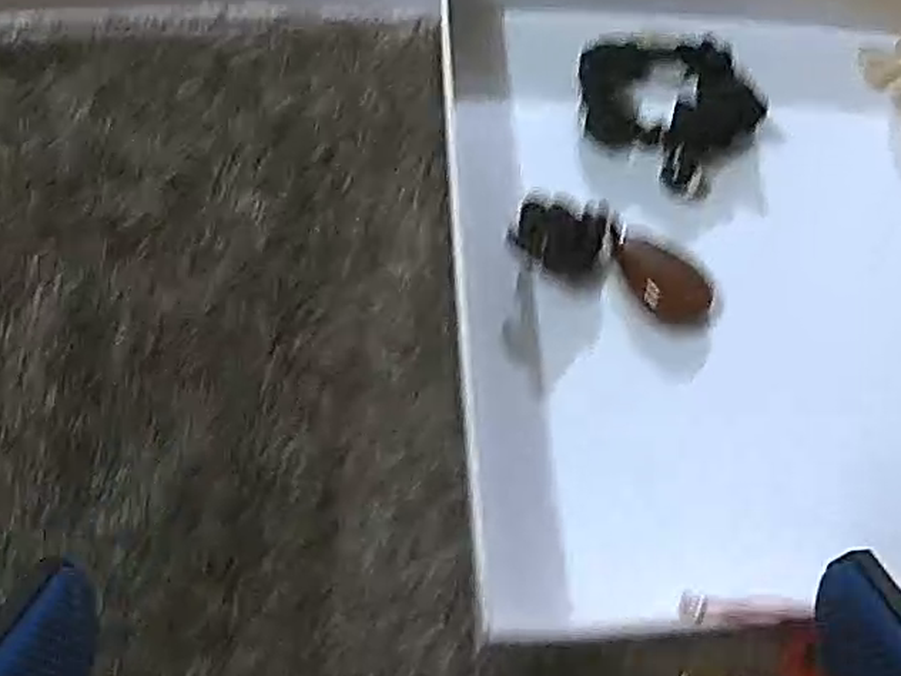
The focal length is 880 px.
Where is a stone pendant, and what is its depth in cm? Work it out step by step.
Position in the image: (667, 283)
Edge pixels: (611, 238), (707, 318)
Apparent size = sqrt((707 - 611)^2 + (318 - 238)^2) = 125 px
Actual size: about 3.8 cm
Distance = focal length * actual size / apparent size = 880 * 3.8 / 125 = 26.8 cm
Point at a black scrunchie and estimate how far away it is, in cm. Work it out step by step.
Position in the image: (723, 109)
Edge pixels: (588, 48), (740, 145)
Apparent size = sqrt((740 - 588)^2 + (145 - 48)^2) = 180 px
Actual size: about 6.2 cm
Distance = focal length * actual size / apparent size = 880 * 6.2 / 180 = 30.3 cm
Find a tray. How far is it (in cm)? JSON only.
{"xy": [890, 380], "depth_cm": 25.2}
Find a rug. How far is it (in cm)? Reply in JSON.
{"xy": [26, 290], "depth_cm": 26.1}
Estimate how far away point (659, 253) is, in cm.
25.9
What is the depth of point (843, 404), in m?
0.248
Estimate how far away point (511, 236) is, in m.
0.255
